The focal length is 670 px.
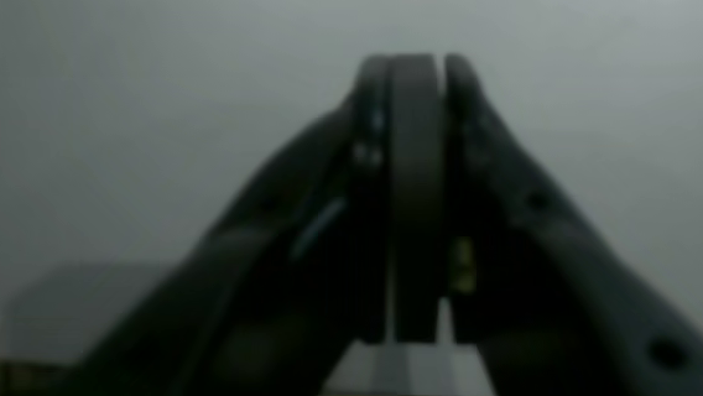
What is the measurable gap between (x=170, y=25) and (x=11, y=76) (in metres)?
0.04

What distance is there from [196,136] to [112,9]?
33 mm

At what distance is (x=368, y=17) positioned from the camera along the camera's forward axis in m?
0.14

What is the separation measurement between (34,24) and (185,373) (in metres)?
0.12

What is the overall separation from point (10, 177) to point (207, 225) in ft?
0.15

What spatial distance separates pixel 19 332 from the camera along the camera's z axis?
0.16 metres

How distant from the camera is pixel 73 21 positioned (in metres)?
0.15

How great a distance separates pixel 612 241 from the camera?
0.13 metres

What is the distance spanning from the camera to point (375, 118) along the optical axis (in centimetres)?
10.0

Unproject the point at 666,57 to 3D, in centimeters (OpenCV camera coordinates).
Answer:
(6.3, -2.8, 12.8)

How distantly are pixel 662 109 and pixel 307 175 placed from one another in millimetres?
80

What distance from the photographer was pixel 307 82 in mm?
142

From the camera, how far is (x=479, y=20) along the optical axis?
0.13 metres

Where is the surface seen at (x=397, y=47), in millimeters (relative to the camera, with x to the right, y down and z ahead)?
(10, -32, 138)

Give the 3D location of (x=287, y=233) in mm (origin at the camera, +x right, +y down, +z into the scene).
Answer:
(-7, 4, 81)

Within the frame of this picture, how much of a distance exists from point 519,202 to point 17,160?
4.73 inches

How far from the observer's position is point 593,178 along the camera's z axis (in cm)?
13.3

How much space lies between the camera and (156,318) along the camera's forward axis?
0.07 meters
